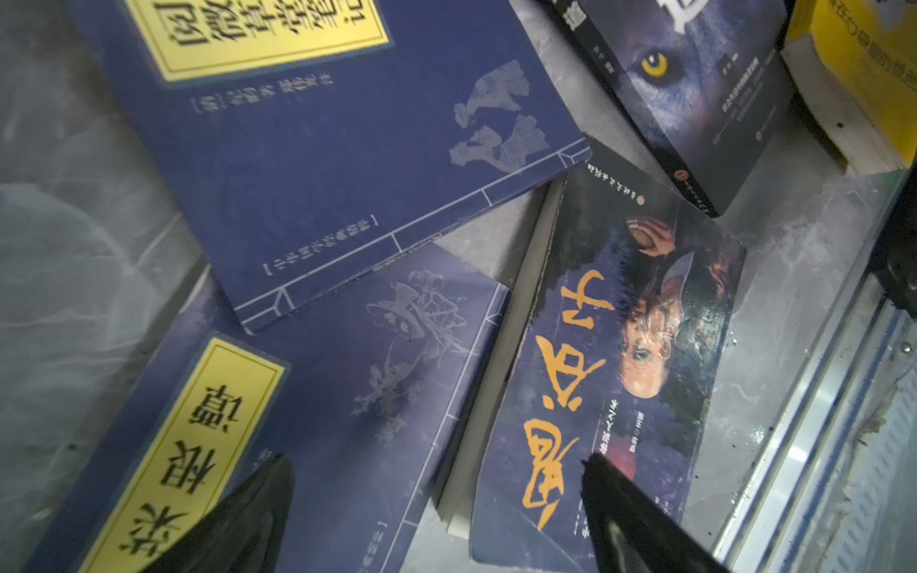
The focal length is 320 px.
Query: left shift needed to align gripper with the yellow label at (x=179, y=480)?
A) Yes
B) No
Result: A
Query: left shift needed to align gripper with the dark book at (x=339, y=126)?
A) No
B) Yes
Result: B
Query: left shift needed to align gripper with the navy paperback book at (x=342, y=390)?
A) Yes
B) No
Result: A
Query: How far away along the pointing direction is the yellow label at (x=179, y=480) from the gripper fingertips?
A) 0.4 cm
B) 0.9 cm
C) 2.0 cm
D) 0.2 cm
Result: C
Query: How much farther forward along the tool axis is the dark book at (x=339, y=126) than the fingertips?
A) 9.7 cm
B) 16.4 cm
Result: A
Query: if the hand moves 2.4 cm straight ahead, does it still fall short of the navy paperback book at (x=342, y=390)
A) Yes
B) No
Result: A
